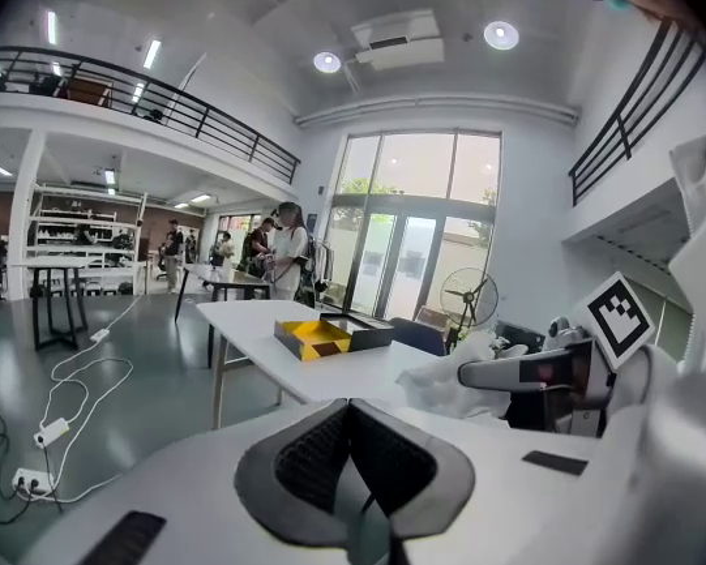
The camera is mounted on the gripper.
measured depth of point 248,159 ... 3.82 metres
point 321,222 camera range ... 4.54 metres
point 345,154 z distance from camera ... 4.66 metres
point 416,302 distance from lens ... 3.73 metres
depth gap point 214,187 vs point 422,392 ... 3.94 metres
